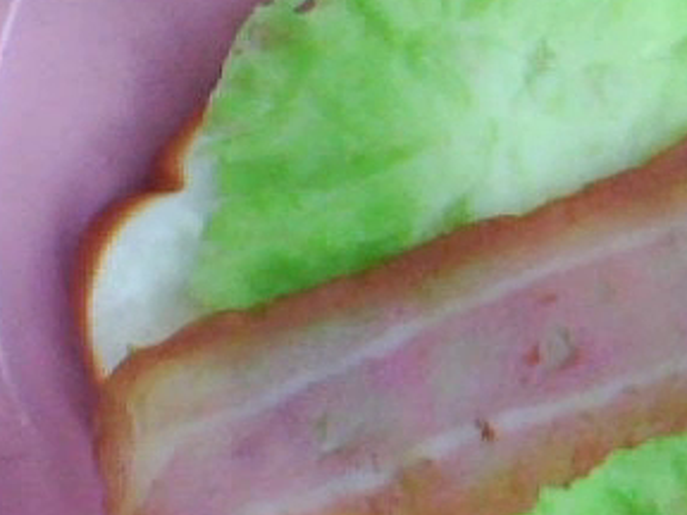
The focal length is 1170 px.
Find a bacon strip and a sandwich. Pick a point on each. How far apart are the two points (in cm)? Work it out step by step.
Bacon strip: pixel (361, 420), depth: about 18.4 cm
Sandwich: pixel (509, 249), depth: about 18.8 cm
Gap across the image: about 3.6 cm
Depth gap = 18.8 - 18.4 = 0.4 cm
Straight-line distance = sqrt(gap across the image^2 + depth gap^2) = sqrt(3.6^2 + 0.4^2) = 3.6 cm
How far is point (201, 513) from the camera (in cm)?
18.3
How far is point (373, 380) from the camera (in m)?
0.184
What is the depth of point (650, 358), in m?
0.191
